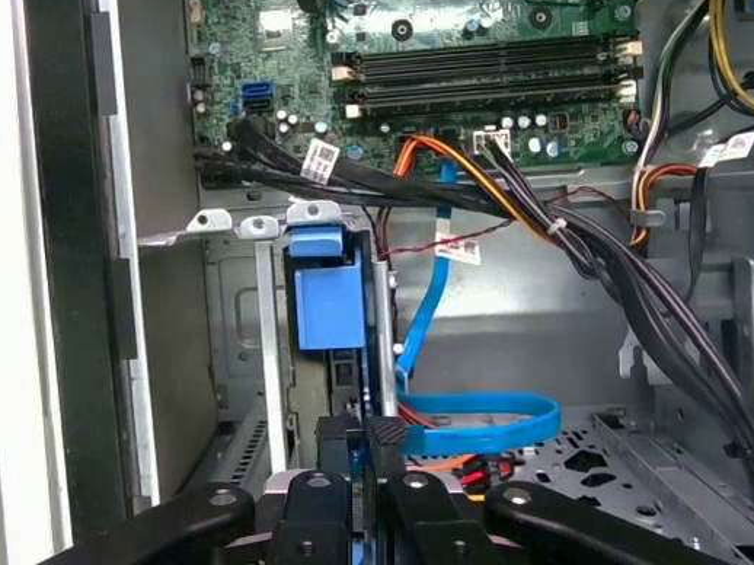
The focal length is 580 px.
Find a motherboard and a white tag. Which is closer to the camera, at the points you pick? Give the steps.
Motherboard: pixel (373, 5), depth ≈ 31.9 cm
White tag: pixel (320, 157), depth ≈ 25.3 cm
Compare the depths: 25.3 < 31.9
Answer: white tag
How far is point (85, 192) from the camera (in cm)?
17.3
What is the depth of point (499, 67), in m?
0.31
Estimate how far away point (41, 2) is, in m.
0.17
